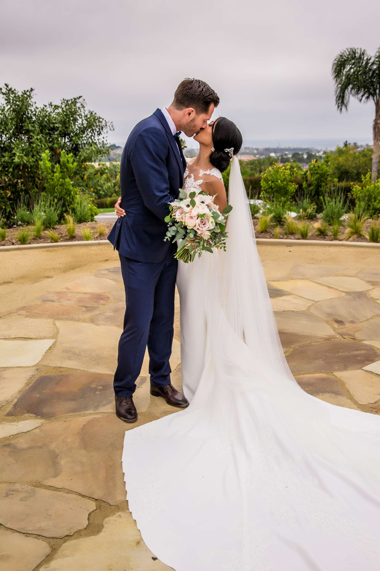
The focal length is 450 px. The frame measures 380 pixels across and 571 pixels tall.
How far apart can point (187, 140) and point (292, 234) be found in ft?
18.4

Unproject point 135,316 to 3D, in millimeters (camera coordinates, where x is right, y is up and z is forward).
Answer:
(-338, -191, 2818)

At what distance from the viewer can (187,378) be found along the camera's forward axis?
3.14 m

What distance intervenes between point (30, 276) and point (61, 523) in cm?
446

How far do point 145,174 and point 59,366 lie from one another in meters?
1.79

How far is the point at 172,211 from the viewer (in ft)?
8.49

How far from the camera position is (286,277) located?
5980 mm

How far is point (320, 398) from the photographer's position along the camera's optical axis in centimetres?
308

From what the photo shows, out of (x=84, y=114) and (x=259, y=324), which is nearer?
(x=259, y=324)

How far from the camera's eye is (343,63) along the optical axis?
19516 millimetres

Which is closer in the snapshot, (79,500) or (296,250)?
(79,500)

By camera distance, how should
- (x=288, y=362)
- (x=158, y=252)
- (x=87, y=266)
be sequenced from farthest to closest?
(x=87, y=266) > (x=288, y=362) > (x=158, y=252)

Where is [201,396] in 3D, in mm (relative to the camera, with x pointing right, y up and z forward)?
(77, -711, 2887)

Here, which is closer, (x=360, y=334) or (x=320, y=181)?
(x=360, y=334)

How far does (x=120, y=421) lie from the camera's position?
2.88 m

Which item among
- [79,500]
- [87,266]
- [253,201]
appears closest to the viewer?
[79,500]

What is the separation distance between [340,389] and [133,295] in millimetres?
1628

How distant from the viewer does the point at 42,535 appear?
193 cm

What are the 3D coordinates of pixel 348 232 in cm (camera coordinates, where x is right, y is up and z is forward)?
(284, 95, 806)

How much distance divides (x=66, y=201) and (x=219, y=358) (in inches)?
285

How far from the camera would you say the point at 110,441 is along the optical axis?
266 centimetres

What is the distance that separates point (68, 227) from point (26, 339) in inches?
173

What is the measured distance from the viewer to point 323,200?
9961 millimetres
